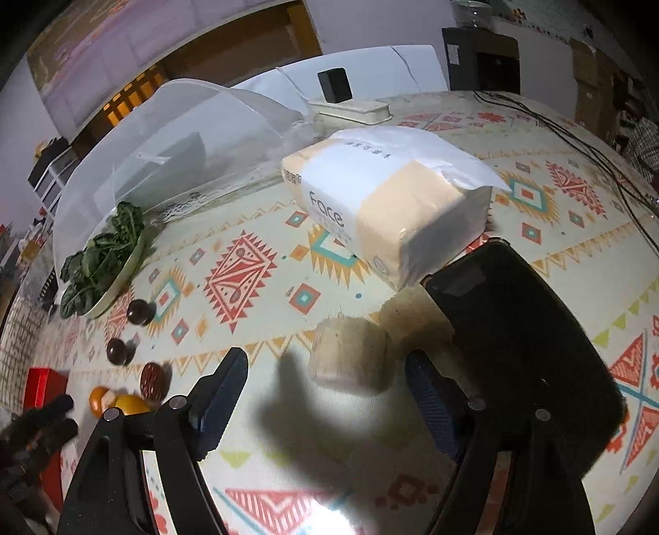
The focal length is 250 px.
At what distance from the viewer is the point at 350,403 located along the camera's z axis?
124 millimetres

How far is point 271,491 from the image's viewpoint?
0.10 meters

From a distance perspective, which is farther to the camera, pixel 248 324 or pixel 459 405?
pixel 248 324

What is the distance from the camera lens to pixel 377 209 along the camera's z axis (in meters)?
0.12

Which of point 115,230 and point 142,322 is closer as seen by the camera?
point 142,322

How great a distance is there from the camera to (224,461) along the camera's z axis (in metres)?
0.12

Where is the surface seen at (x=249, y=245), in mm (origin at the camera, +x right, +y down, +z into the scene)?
(-70, -36, 225)

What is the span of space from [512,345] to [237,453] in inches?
6.51

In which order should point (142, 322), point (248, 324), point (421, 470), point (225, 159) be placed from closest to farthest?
1. point (421, 470)
2. point (248, 324)
3. point (142, 322)
4. point (225, 159)

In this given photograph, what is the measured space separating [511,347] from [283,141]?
0.912 feet

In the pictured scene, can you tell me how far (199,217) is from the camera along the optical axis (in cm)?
29.5

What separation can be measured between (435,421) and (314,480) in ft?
0.25

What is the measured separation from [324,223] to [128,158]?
39.1 cm

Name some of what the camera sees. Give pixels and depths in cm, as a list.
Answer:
- tissue pack (391, 205): 11.8 cm

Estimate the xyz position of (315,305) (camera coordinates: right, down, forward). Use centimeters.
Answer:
(-0.7, 1.5, 16.7)

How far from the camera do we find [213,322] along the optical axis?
18.2 cm

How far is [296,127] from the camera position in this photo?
0.24 m

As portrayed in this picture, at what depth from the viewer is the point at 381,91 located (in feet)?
1.92
